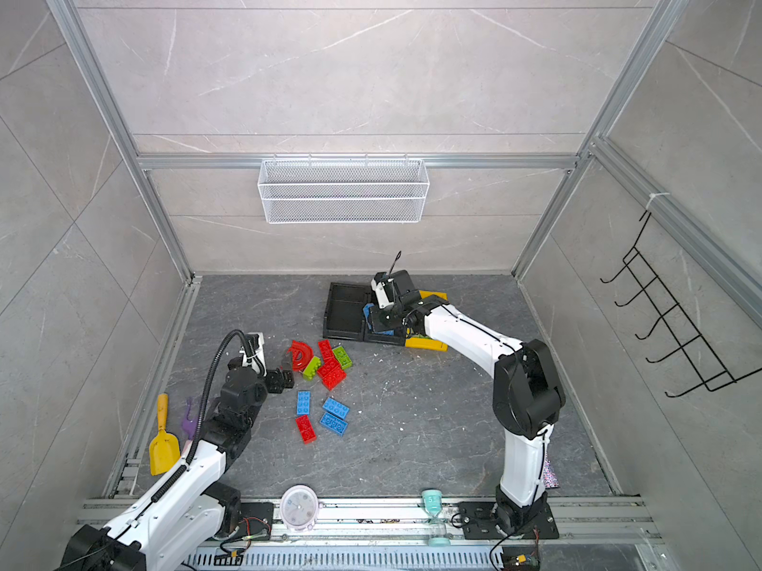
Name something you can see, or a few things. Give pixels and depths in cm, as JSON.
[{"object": "blue lego", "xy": [330, 405], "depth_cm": 90.5}, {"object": "green lego", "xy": [345, 361], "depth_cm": 99.1}, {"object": "blue lego", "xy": [336, 424], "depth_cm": 87.0}, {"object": "green lego beside arch", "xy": [314, 365], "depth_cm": 96.9}, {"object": "blue lego", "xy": [304, 398], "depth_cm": 91.8}, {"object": "black wire hook rack", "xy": [675, 319], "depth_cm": 70.7}]
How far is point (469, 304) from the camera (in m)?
1.152
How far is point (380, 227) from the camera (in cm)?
112.5
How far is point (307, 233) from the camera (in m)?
1.137
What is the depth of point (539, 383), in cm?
55.1
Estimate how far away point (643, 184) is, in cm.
73.8
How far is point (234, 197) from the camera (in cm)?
103.1
